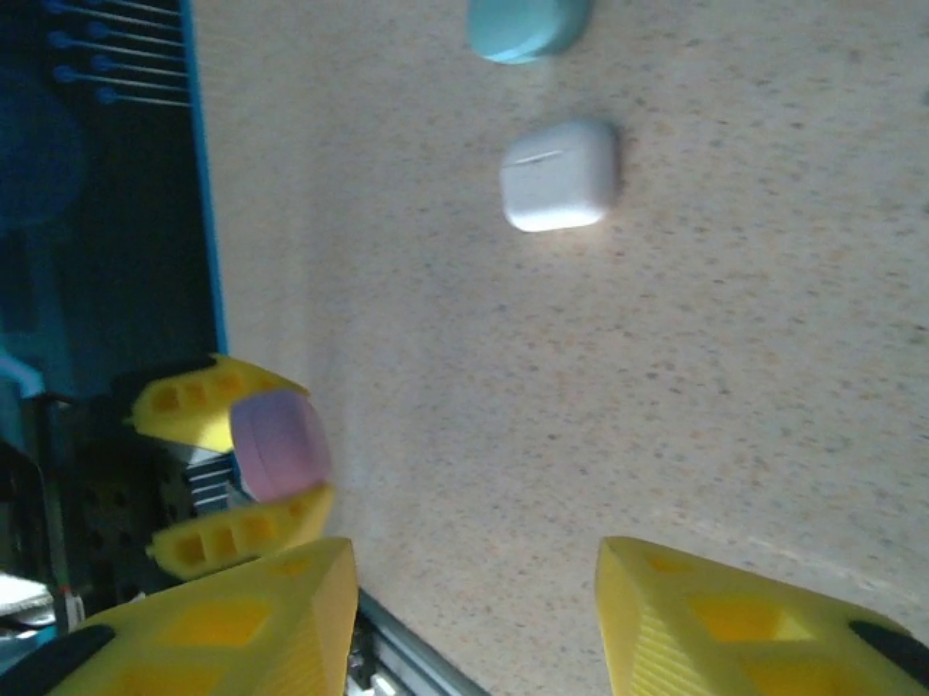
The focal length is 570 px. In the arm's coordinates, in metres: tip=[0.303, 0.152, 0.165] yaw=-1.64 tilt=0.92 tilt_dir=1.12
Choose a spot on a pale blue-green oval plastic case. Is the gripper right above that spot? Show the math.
Pale blue-green oval plastic case: at (511, 32)
Going straight down, the gripper lands at: (829, 407)
Offset right in the picture ~ -0.126 m
Offset up in the picture ~ 0.149 m
Picture right, in the arm's axes = (cos(yaw), sin(yaw)) = (cos(-1.64), sin(-1.64)) = (-0.069, -0.998)
Picture up, in the arm's axes = (-sin(yaw), cos(yaw)) = (0.998, -0.069)
Move = offset right * picture right + offset up * picture up = -0.126 * (-0.069, -0.998) + 0.149 * (0.998, -0.069) = (0.157, 0.115) m
Goal = tip + move = (0.303, 0.152) + (0.157, 0.115) = (0.460, 0.267) m
Distance to move = sqrt(0.157**2 + 0.115**2) = 0.195 m
Lined up (within 0.02 m)? 0.195 >= 0.02, so no
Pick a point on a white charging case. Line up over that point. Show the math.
White charging case: at (559, 170)
Going straight down, the gripper lands at: (829, 407)
Offset right in the picture ~ -0.102 m
Offset up in the picture ~ 0.088 m
Picture right, in the arm's axes = (cos(yaw), sin(yaw)) = (cos(-1.64), sin(-1.64)) = (-0.069, -0.998)
Picture up, in the arm's axes = (-sin(yaw), cos(yaw)) = (0.998, -0.069)
Move = offset right * picture right + offset up * picture up = -0.102 * (-0.069, -0.998) + 0.088 * (0.998, -0.069) = (0.095, 0.096) m
Goal = tip + move = (0.303, 0.152) + (0.095, 0.096) = (0.398, 0.248) m
Distance to move = sqrt(0.095**2 + 0.096**2) = 0.135 m
Lined up before moving (within 0.02 m)? 0.135 >= 0.02, so no
